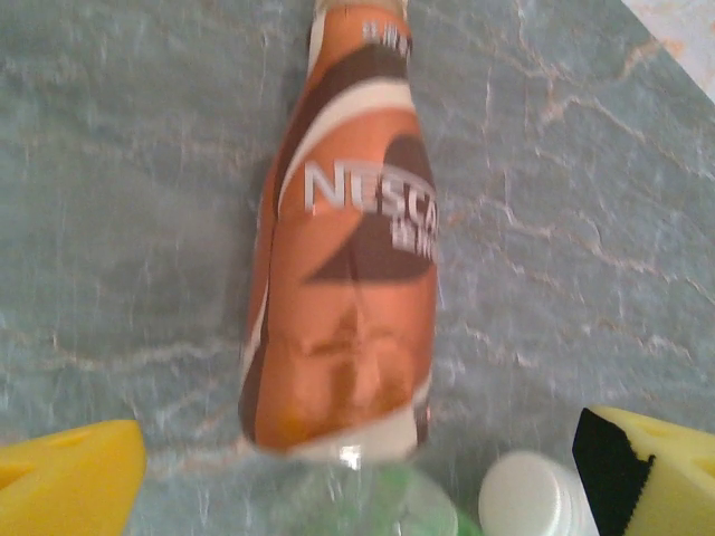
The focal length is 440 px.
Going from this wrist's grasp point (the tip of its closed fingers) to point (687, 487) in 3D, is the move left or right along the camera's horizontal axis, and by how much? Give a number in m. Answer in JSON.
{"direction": "right", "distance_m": 0.047}

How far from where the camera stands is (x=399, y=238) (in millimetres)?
115

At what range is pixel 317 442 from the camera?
10.4cm

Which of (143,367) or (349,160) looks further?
(143,367)

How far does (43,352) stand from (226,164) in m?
0.084

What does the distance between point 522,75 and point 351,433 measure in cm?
18.7

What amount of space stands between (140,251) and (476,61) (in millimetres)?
163

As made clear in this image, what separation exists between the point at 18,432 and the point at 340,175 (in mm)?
123

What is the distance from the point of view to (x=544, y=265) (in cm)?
21.1

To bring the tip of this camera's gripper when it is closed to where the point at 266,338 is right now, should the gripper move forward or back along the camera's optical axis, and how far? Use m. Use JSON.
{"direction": "forward", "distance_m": 0.021}

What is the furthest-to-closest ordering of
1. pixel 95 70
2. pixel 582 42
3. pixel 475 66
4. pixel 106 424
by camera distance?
pixel 582 42 > pixel 475 66 > pixel 95 70 > pixel 106 424

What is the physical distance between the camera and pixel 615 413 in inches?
3.34

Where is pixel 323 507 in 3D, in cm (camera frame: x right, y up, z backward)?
(-1.1, -9.1, -16.7)

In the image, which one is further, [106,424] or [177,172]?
[177,172]

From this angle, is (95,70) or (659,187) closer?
(95,70)

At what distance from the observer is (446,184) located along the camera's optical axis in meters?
0.191

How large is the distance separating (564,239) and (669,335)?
95 millimetres

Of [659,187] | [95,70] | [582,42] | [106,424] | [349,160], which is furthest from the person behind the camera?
[659,187]

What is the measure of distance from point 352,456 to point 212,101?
12.6 cm

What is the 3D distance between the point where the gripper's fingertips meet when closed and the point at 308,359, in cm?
2.2

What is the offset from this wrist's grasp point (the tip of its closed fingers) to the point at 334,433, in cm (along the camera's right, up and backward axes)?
(-0.5, -0.4, -1.0)

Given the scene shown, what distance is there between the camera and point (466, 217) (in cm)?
19.4

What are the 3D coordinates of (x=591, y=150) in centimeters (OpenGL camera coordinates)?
(12.3, 6.1, -22.5)

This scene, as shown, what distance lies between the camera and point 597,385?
0.223 m

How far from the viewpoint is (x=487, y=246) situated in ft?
0.651

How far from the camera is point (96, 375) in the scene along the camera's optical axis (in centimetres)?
13.9

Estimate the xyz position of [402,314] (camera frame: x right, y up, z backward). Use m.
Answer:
(0.013, -0.012, -0.113)
